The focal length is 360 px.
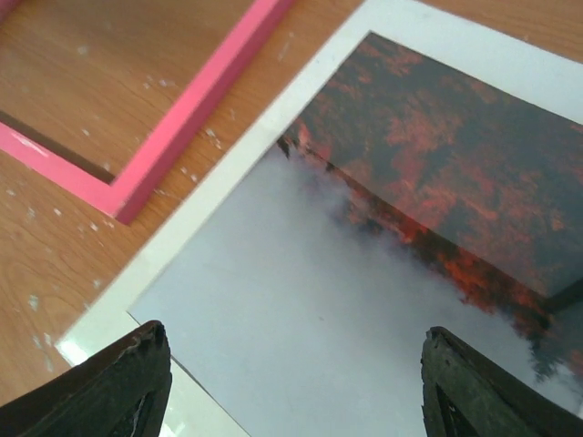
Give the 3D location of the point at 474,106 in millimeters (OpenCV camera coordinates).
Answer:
(142, -85, 274)

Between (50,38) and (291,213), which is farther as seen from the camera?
(50,38)

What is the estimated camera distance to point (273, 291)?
24.7 cm

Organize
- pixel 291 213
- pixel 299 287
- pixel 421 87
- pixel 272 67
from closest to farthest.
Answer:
pixel 299 287
pixel 291 213
pixel 421 87
pixel 272 67

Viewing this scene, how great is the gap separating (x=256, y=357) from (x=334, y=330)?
0.178ft

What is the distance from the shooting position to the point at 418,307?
0.229 metres

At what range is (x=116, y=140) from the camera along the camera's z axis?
12.58 inches

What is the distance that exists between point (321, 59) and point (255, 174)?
123 millimetres

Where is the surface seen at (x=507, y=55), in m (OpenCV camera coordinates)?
(0.176, -0.132, 0.287)

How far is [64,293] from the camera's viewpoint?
10.75 inches

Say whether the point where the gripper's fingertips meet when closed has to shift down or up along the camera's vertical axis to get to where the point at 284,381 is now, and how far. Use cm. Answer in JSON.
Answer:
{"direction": "down", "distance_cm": 7.2}

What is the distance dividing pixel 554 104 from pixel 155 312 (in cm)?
33.3

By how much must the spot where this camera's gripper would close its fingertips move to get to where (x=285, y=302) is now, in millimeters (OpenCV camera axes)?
(-5, 26, 147)

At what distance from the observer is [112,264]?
276 mm

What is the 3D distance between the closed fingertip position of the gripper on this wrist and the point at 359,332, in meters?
0.146

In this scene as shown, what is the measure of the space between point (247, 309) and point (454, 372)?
18.6 cm

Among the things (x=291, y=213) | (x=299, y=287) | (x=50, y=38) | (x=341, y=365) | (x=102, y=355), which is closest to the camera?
(x=102, y=355)

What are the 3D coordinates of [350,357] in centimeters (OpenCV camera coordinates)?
(3.7, 8.9, 22.5)

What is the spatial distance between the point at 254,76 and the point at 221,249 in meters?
0.163

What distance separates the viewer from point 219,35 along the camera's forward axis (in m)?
0.347

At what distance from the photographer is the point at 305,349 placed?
0.231 metres

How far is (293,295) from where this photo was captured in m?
0.244

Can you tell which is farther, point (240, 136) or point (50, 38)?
point (50, 38)

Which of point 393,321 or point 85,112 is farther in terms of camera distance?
point 85,112

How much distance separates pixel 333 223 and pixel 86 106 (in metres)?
0.268

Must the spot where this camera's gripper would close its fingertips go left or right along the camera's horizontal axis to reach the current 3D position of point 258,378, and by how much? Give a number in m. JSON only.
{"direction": "left", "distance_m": 0.023}

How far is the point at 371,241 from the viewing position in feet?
0.816
